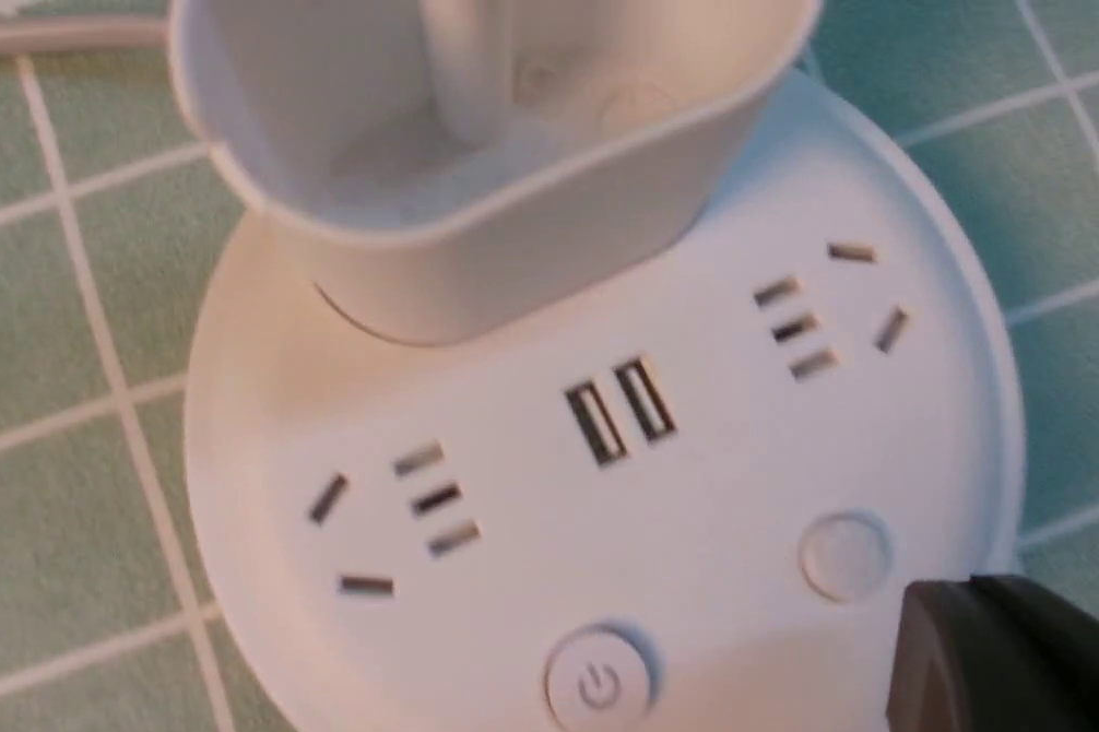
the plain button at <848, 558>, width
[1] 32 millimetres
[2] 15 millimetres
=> 2
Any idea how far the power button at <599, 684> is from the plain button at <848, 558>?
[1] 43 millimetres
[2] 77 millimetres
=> 1
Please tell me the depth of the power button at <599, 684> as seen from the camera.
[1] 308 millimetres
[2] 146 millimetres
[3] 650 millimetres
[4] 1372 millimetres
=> 2
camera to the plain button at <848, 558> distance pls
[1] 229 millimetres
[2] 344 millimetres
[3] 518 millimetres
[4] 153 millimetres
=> 4
